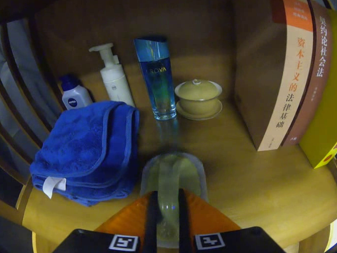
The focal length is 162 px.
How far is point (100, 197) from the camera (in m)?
0.17
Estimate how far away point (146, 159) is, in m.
0.25
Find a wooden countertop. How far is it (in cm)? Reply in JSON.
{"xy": [265, 182], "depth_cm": 18.5}
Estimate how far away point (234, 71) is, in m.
0.30
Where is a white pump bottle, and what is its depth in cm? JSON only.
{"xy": [114, 76], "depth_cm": 28.1}
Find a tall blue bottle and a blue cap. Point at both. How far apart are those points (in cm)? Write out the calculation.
Tall blue bottle: pixel (156, 77), depth ≈ 25.2 cm
Blue cap: pixel (68, 82), depth ≈ 28.6 cm
Offset in the image plane ≈ 19.3 cm
Depth offset = 28.6 - 25.2 = 3.4 cm
Distance = sqrt(offset in the image plane^2 + depth offset^2) = sqrt(19.3^2 + 3.4^2) = 19.6 cm
